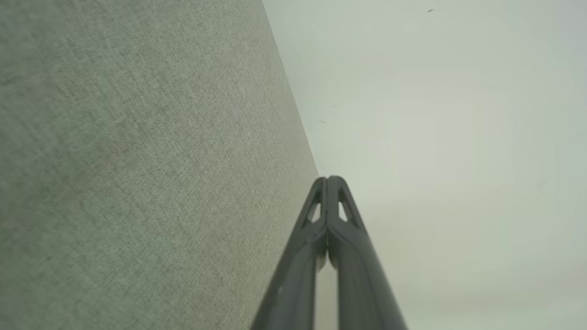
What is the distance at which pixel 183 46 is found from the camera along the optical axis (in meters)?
0.21

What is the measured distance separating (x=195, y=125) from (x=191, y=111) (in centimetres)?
1.0

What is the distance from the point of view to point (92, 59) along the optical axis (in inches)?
5.91

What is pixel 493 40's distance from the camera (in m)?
0.39

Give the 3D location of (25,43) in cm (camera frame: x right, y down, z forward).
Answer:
(-11.0, -5.0, 12.4)

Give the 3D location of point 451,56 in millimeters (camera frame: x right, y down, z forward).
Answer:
(238, -165, 410)

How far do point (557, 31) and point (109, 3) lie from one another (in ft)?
1.71

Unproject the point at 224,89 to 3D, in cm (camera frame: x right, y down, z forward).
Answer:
(-6.0, -6.5, 25.6)

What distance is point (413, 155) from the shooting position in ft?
1.65

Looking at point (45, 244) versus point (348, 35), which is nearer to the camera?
point (45, 244)

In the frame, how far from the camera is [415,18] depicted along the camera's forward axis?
40.1cm

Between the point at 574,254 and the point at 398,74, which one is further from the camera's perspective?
the point at 574,254

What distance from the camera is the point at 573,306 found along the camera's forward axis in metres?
0.55

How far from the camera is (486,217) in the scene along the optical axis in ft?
1.70

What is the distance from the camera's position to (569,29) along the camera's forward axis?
0.35 m

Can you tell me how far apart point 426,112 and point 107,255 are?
0.46m

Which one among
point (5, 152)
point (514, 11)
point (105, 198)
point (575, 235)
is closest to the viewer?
point (5, 152)

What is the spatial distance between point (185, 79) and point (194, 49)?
32 millimetres

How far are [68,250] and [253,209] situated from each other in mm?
157

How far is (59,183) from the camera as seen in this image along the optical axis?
0.13 metres

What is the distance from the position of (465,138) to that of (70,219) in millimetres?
519

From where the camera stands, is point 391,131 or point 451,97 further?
point 391,131

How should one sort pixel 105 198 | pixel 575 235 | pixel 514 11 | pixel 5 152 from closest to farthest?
pixel 5 152
pixel 105 198
pixel 514 11
pixel 575 235
